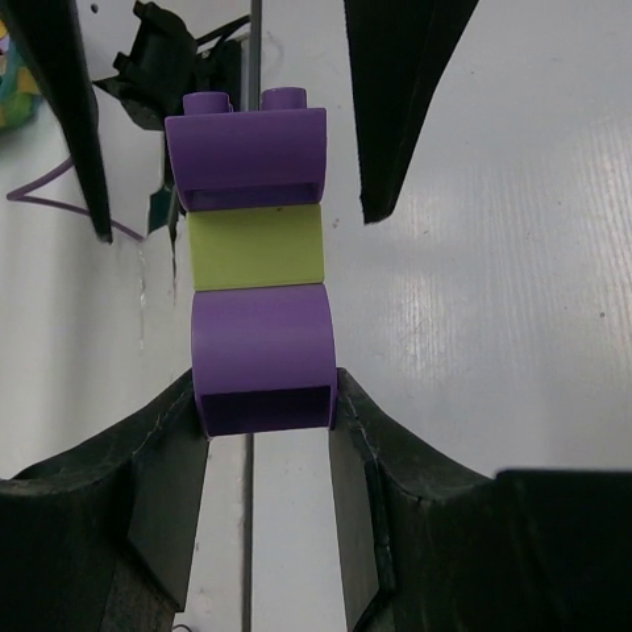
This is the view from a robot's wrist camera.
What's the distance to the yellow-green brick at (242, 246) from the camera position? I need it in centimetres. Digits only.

12.1

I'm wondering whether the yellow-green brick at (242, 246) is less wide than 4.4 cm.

Yes

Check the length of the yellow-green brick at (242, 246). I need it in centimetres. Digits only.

3.1

